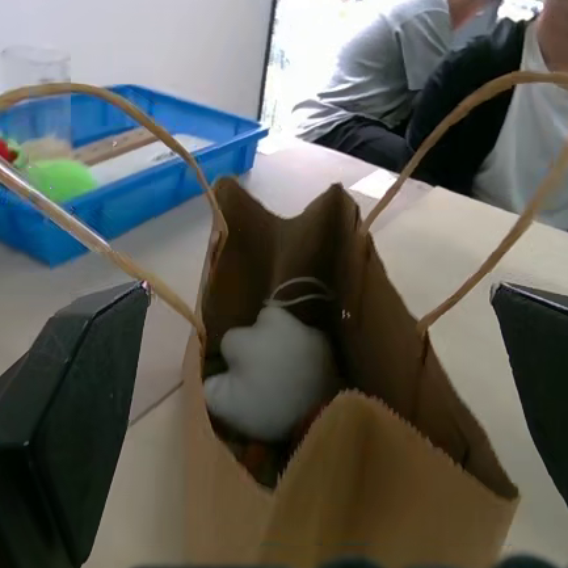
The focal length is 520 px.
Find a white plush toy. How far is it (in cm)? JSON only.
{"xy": [278, 377], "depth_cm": 27.5}
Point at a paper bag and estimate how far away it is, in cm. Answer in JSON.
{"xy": [364, 462], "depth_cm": 15.1}
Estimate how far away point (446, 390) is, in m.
0.18
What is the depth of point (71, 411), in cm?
6.7
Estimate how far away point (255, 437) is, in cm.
27.8
